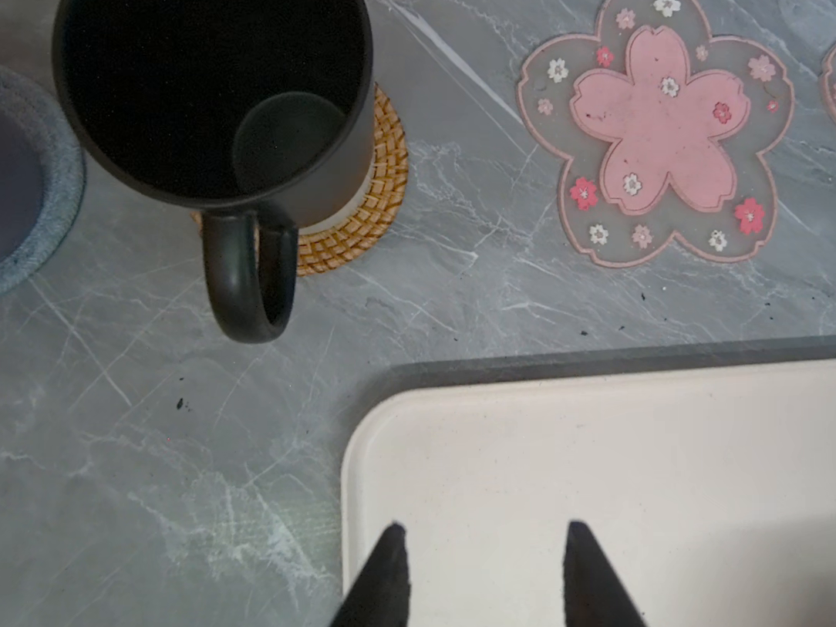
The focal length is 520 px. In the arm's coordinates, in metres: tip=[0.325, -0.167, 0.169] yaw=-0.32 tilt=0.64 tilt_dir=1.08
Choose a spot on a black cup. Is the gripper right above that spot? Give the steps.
Black cup: at (214, 8)
Going straight down, the gripper lands at: (441, 432)
Offset right in the picture ≈ -0.087 m
Offset up in the picture ≈ 0.152 m
Picture right, in the arm's axes = (cos(yaw), sin(yaw)) = (cos(-0.32), sin(-0.32)) = (0.949, -0.315)
Picture up, in the arm's axes = (-sin(yaw), cos(yaw)) = (0.315, 0.949)
Move = offset right × picture right + offset up × picture up = -0.087 × (0.949, -0.315) + 0.152 × (0.315, 0.949) = (-0.035, 0.172) m
New position = tip + move = (0.325, -0.167) + (-0.035, 0.172) = (0.290, 0.005) m
Distance to move = √((-0.035)² + 0.172²) = 0.176 m
Lined up (within 0.02 m)? 0.176 ≥ 0.02, so no
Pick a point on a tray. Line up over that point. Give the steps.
Tray: at (821, 509)
Going straight down, the gripper lands at: (441, 432)
Offset right in the picture ≈ 0.192 m
Offset up in the picture ≈ -0.040 m
Picture right, in the arm's axes = (cos(yaw), sin(yaw)) = (cos(-0.32), sin(-0.32)) = (0.949, -0.315)
Picture up, in the arm's axes = (-sin(yaw), cos(yaw)) = (0.315, 0.949)
Move = offset right × picture right + offset up × picture up = 0.192 × (0.949, -0.315) + (-0.040) × (0.315, 0.949) = (0.170, -0.098) m
New position = tip + move = (0.325, -0.167) + (0.170, -0.098) = (0.495, -0.265) m
Distance to move = √(0.170² + (-0.098)²) = 0.196 m
Lined up already (within 0.02 m)? 0.196 ≥ 0.02, so no
